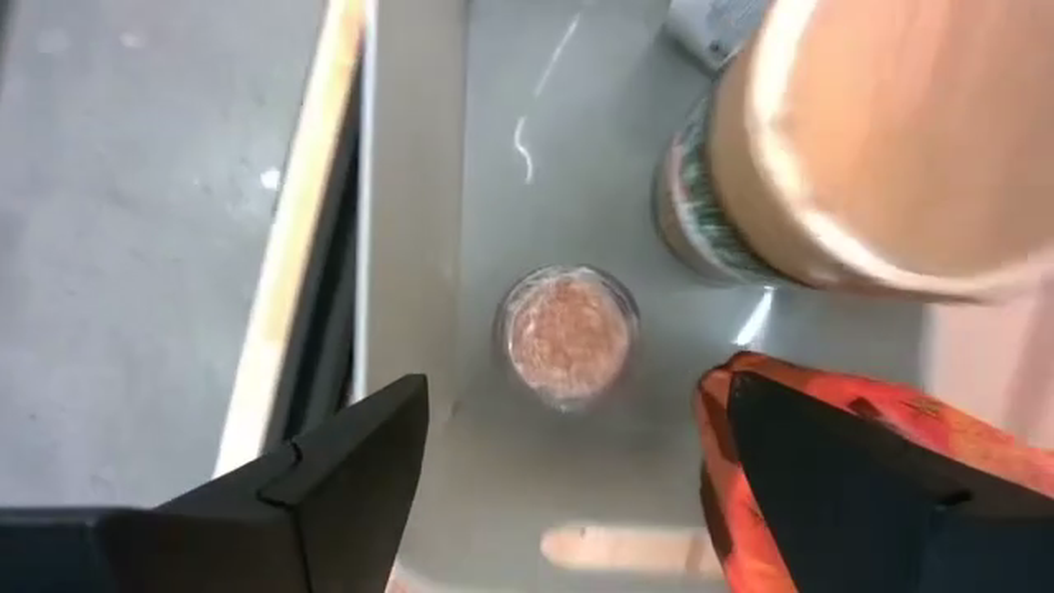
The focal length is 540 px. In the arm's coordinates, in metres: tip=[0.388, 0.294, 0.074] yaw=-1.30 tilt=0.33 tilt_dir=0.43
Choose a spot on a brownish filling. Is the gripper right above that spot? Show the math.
Brownish filling: at (567, 335)
Where the gripper would land: (574, 349)
Offset right in the picture ~ -0.002 m
Offset up in the picture ~ 0.005 m
Picture right, in the arm's axes = (cos(yaw), sin(yaw)) = (cos(-1.30), sin(-1.30)) = (0.267, -0.964)
Picture up, in the arm's axes = (-sin(yaw), cos(yaw)) = (0.964, 0.267)
Move = offset right * picture right + offset up * picture up = -0.002 * (0.267, -0.964) + 0.005 * (0.964, 0.267) = (0.004, 0.003) m
Target = tip + move = (0.388, 0.294) + (0.004, 0.003) = (0.392, 0.297) m
Length of the move = sqrt(0.004**2 + 0.003**2) = 0.005 m
Lined up (within 0.02 m)? 0.005 < 0.02, so yes
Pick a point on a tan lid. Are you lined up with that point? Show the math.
Tan lid: at (872, 149)
Where the gripper would land: (574, 349)
Offset right in the picture ~ 0.039 m
Offset up in the picture ~ 0.041 m
Picture right, in the arm's axes = (cos(yaw), sin(yaw)) = (cos(-1.30), sin(-1.30)) = (0.267, -0.964)
Picture up, in the arm's axes = (-sin(yaw), cos(yaw)) = (0.964, 0.267)
Move = offset right * picture right + offset up * picture up = 0.039 * (0.267, -0.964) + 0.041 * (0.964, 0.267) = (0.050, -0.027) m
Target = tip + move = (0.388, 0.294) + (0.050, -0.027) = (0.438, 0.267) m
Length of the move = sqrt(0.050**2 + (-0.027)**2) = 0.057 m
Lined up (within 0.02 m)? 0.057 >= 0.02, so no
